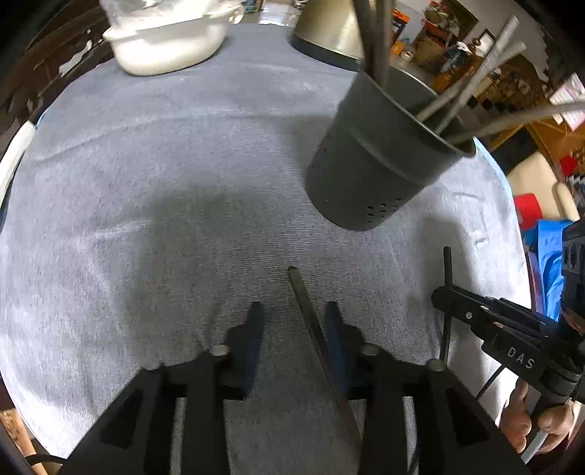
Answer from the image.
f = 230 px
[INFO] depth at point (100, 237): 3.9 inches
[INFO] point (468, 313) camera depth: 4.6 inches
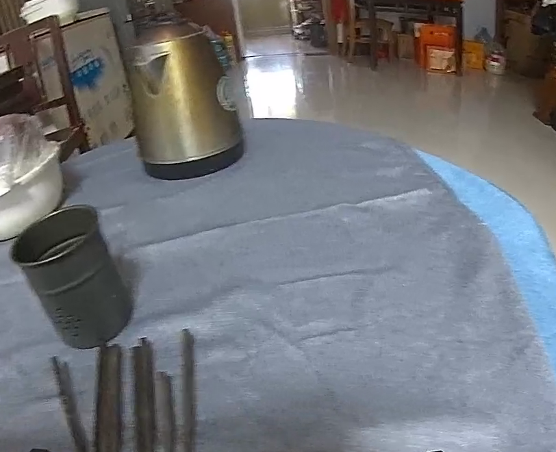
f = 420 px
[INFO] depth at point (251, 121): 29.6 inches
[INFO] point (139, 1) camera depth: 106.5 inches
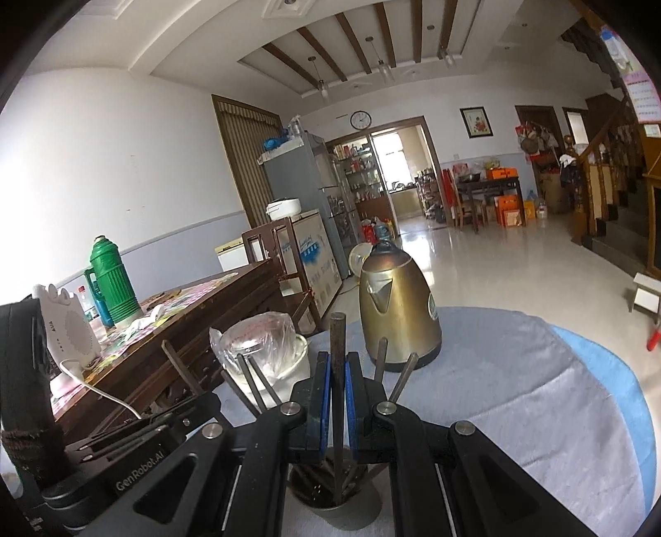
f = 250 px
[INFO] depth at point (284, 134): 105.0 inches
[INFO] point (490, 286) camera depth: 71.0 inches
